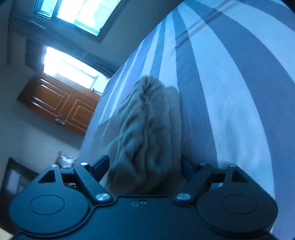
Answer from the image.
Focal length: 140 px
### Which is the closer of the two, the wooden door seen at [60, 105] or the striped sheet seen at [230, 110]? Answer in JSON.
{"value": "striped sheet"}

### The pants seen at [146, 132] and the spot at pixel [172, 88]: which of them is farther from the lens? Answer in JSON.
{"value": "spot at pixel [172, 88]"}

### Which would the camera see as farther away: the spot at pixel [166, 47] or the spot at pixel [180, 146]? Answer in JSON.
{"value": "spot at pixel [166, 47]"}

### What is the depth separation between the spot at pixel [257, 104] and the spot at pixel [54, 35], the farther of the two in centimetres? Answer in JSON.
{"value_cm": 127.5}

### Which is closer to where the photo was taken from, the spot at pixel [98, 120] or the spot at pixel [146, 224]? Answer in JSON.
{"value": "spot at pixel [146, 224]"}

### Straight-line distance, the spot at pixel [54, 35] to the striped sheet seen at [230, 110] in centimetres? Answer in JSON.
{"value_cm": 229.3}

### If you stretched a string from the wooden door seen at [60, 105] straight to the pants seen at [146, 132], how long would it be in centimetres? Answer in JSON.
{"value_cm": 256.5}

